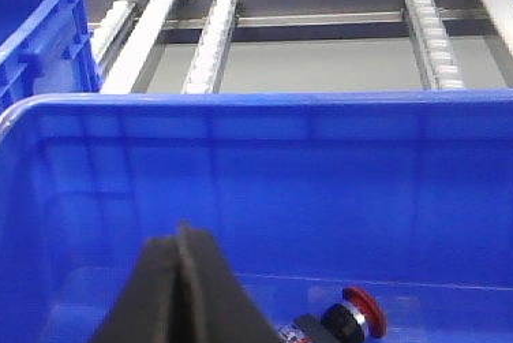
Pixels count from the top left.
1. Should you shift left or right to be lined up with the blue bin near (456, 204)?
Right.
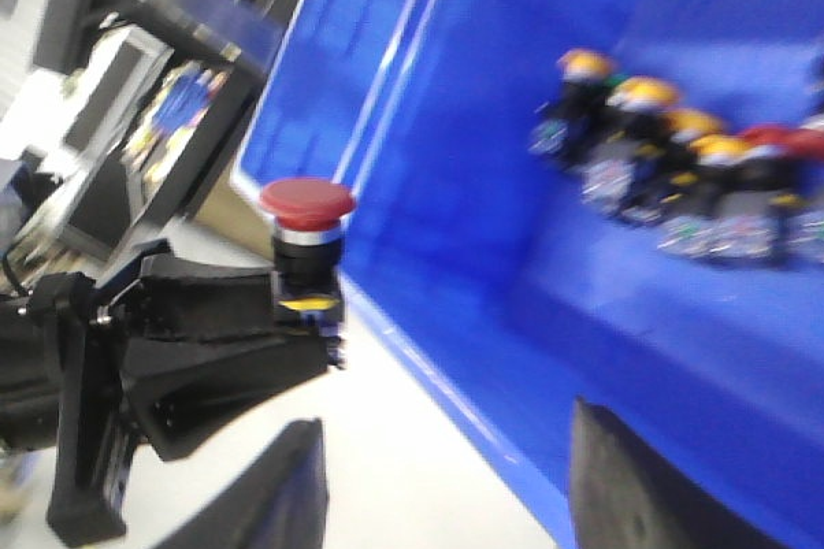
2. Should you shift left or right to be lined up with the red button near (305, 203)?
Left.
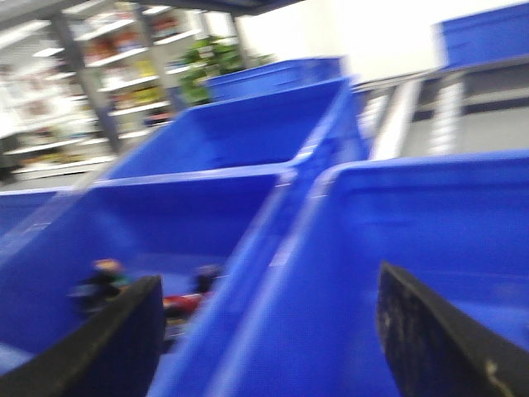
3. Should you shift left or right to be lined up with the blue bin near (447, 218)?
Right.
